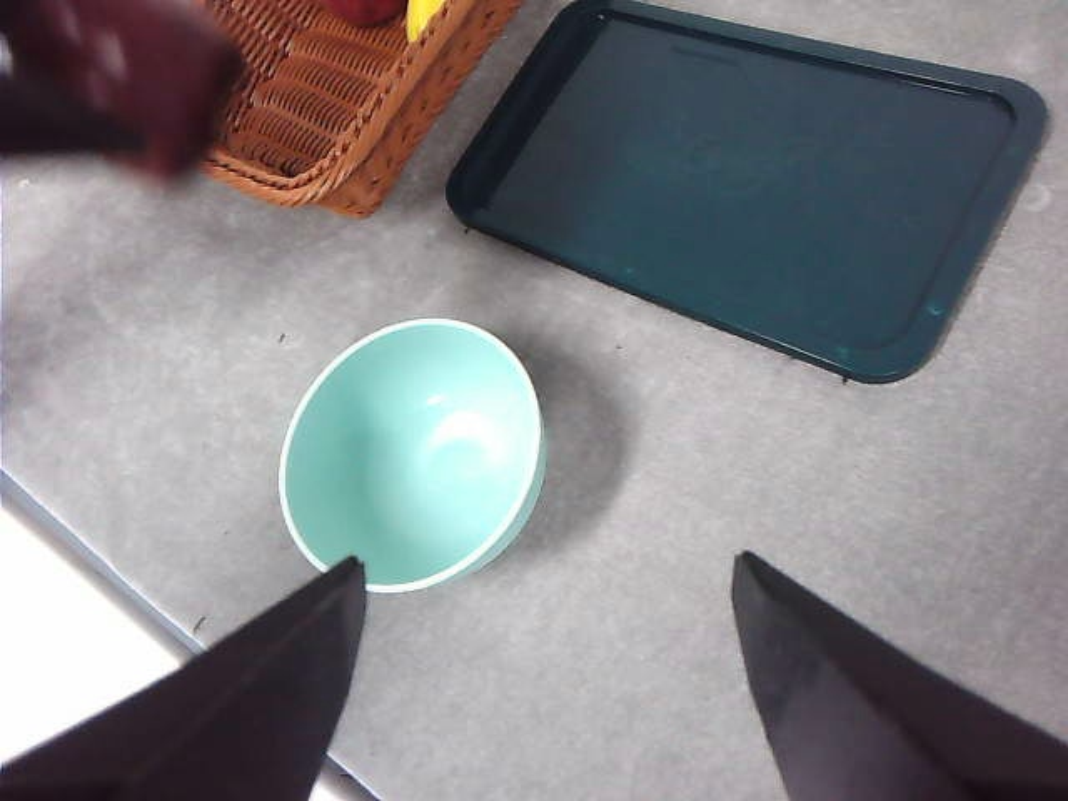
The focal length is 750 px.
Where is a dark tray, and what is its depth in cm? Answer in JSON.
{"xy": [751, 186], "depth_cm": 37.2}
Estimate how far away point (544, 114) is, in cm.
43.1
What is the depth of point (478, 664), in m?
0.329
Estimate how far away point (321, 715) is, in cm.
10.4
